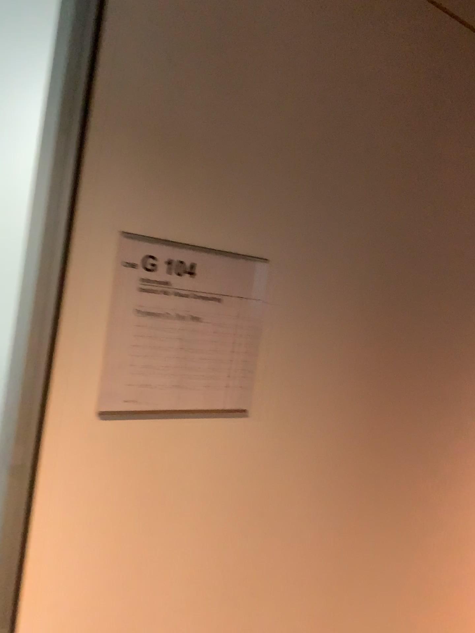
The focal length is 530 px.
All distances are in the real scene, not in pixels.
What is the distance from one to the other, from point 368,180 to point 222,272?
294 mm

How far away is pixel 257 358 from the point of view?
737 millimetres

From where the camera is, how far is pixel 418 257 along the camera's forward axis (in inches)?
35.2

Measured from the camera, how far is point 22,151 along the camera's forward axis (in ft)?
2.06

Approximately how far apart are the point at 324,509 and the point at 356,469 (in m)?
0.09

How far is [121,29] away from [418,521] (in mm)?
944

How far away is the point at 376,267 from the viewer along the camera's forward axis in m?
0.84

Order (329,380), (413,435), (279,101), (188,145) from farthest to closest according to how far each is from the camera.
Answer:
(413,435)
(329,380)
(279,101)
(188,145)

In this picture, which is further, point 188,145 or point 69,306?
point 188,145

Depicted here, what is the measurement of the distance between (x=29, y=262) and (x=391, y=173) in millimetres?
557

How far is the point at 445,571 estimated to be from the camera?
1059 mm

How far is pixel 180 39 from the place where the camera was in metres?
0.62

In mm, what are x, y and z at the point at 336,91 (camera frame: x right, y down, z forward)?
(143, -313, 755)

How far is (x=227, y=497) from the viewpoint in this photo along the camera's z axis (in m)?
0.74

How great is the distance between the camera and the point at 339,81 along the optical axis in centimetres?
76

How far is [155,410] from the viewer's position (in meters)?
0.65

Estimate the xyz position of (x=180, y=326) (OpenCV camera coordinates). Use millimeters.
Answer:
(-71, 21, 663)

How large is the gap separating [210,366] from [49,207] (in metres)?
0.28

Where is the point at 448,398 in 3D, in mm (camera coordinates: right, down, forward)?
(397, 167, 990)

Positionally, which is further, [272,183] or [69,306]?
[272,183]

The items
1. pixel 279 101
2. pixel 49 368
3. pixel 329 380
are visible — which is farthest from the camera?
pixel 329 380

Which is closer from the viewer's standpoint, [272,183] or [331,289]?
[272,183]

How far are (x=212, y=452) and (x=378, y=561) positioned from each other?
444mm
